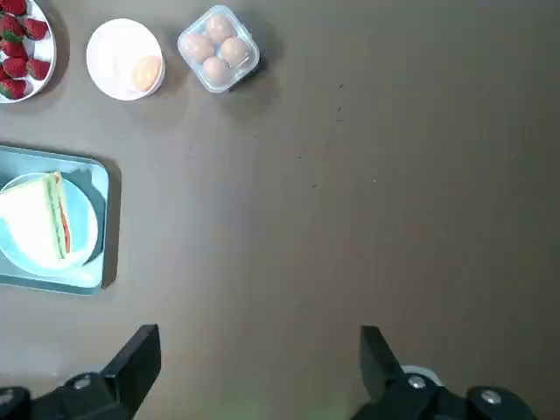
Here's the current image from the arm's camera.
> the depth at point (69, 352)? Roughly is fine.
It's 26 inches away.
> what depth is point (428, 118) at
Roughly is fine.
22 inches.
> Which sits in front relative to the camera, point (64, 406) or point (186, 129)?
Point (64, 406), I think.
> Tell me how far into the scene point (116, 340) sits, measured from the camera. Roughly is fine.
I'd say 25 inches.
> the camera and point (246, 142) less than 50 inches apart?
yep
> I want to know how far point (245, 76) is from the camera. Roughly is fine.
It's roughly 21 inches from the lens.
